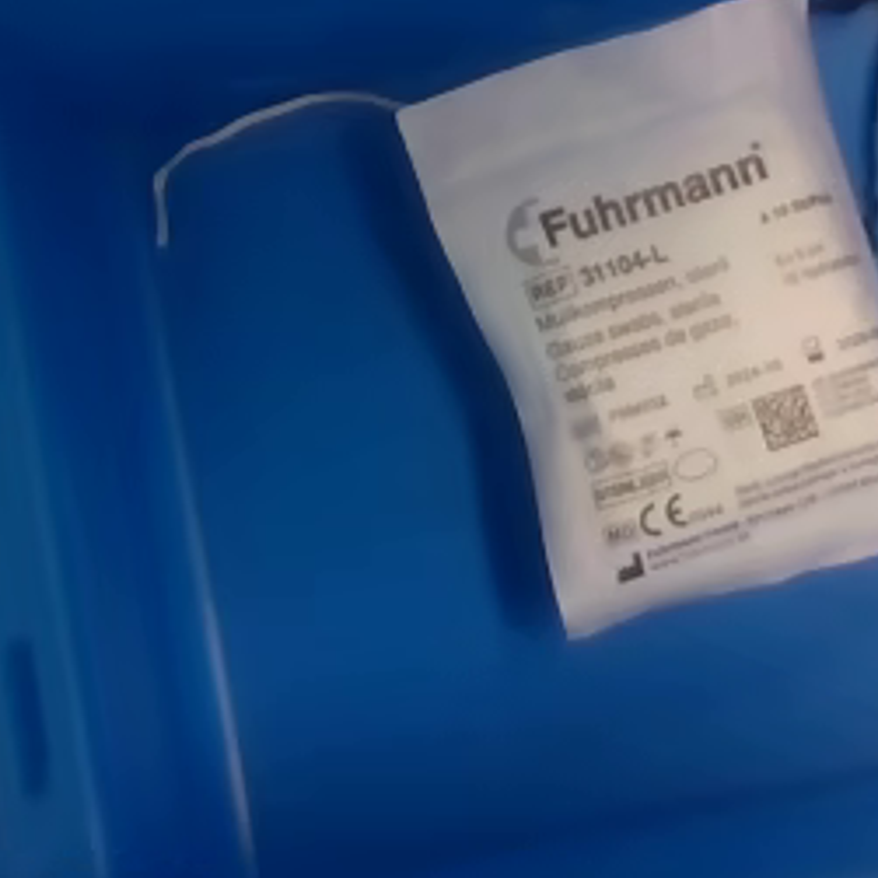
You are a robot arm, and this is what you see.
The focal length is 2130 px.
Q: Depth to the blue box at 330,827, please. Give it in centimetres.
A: Roughly 34.8 cm from the viewpoint.
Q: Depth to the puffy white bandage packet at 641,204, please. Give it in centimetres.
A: Roughly 32.0 cm from the viewpoint.
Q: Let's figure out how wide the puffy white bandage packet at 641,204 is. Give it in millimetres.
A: I'd put it at 59 mm.
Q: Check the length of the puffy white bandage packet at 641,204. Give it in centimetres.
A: It's 8.5 cm long.
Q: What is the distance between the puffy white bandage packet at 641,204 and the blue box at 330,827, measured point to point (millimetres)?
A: 114 mm or so.
